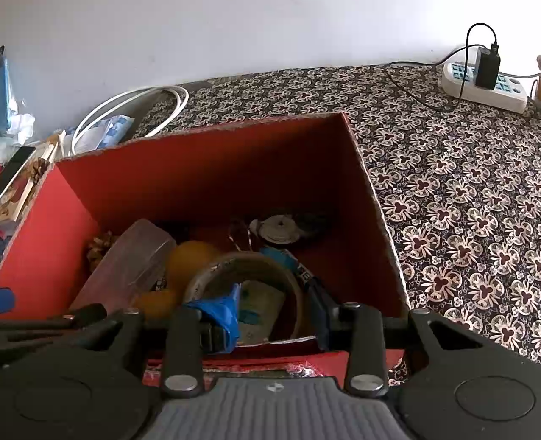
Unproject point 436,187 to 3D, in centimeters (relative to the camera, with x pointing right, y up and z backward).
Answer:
(19.7, 3.8, -33.7)

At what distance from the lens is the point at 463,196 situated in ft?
1.057

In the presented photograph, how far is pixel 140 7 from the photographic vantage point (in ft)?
1.546

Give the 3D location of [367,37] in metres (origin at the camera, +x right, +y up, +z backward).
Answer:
(0.186, 0.349, -0.517)

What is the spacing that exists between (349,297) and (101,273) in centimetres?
22.8

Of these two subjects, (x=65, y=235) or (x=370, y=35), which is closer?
(x=65, y=235)

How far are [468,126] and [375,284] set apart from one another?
14.58 inches

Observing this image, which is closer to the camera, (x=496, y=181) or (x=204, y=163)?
(x=204, y=163)

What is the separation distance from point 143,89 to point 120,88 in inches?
2.30

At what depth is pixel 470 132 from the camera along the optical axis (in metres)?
0.395

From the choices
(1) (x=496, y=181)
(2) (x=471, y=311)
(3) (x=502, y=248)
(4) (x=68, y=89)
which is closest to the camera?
(2) (x=471, y=311)

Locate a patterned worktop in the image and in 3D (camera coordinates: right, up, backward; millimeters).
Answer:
(489, 213), at (252, 6, -302)

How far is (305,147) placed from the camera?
266mm

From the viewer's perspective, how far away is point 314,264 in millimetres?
296

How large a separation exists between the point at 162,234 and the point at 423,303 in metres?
0.248

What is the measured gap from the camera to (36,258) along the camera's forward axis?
228 mm

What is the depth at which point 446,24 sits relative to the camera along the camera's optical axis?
0.467 metres

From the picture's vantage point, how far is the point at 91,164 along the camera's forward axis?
0.271m
